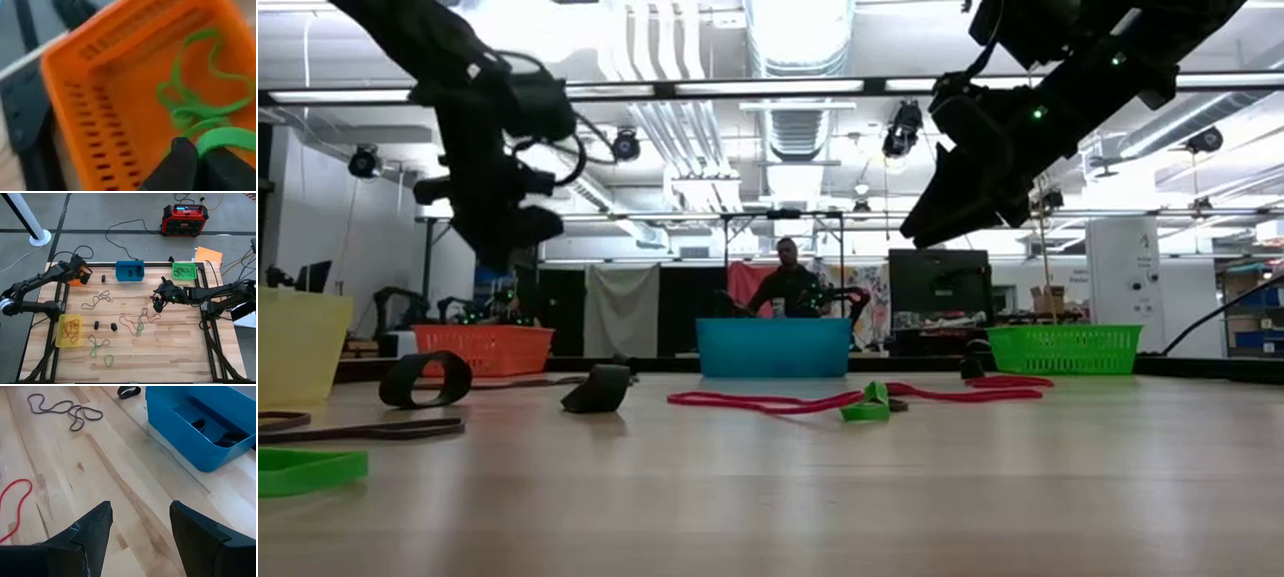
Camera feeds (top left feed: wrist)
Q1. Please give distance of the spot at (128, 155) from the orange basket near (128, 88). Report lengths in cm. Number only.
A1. 4.7

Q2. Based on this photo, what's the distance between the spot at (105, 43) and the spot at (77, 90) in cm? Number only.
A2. 3.5

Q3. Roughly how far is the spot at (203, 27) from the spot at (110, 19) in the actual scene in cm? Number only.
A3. 6.4

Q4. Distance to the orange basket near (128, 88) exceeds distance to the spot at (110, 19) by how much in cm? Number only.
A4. 4.3

